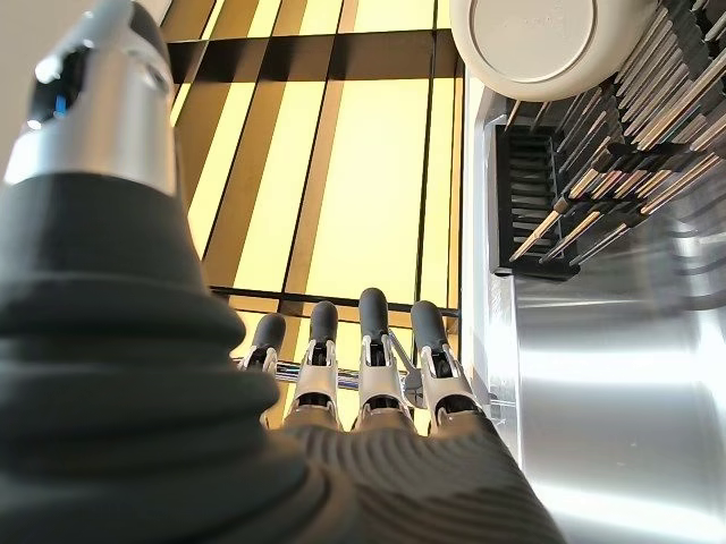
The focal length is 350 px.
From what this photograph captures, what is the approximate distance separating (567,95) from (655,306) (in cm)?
22.6

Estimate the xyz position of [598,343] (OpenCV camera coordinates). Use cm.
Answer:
(24.9, 8.7, 34.7)

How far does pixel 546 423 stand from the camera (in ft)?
1.102

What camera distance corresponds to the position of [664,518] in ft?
0.957

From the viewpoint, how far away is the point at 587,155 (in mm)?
412

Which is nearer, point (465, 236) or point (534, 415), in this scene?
point (534, 415)

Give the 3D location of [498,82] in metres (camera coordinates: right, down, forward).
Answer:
(0.177, -0.188, 0.397)

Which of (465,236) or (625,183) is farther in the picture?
(465,236)

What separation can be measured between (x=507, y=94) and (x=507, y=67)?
0.032m

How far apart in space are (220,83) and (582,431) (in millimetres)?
985

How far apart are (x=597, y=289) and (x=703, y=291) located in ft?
0.290

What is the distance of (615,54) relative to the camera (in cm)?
32.6

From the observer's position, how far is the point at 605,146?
0.237 meters

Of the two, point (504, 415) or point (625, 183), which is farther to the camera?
point (504, 415)

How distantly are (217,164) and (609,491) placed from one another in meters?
0.825

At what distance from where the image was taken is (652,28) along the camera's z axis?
0.965ft

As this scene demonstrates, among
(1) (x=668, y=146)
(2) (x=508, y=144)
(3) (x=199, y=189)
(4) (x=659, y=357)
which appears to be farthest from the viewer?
(3) (x=199, y=189)

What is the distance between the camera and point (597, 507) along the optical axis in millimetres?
304

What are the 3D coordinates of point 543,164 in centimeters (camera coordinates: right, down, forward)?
(26.9, -11.5, 47.2)

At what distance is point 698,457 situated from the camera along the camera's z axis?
0.301 metres

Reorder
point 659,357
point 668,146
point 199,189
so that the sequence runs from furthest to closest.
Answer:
point 199,189
point 659,357
point 668,146

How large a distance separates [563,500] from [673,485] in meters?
0.087

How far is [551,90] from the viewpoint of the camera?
0.376m
